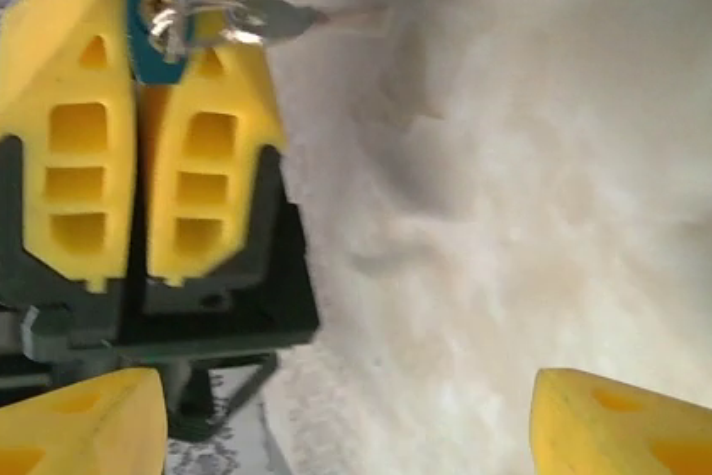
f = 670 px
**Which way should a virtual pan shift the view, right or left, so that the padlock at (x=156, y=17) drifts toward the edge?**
Right.

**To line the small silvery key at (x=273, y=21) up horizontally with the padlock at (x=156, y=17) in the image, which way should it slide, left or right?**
Left.

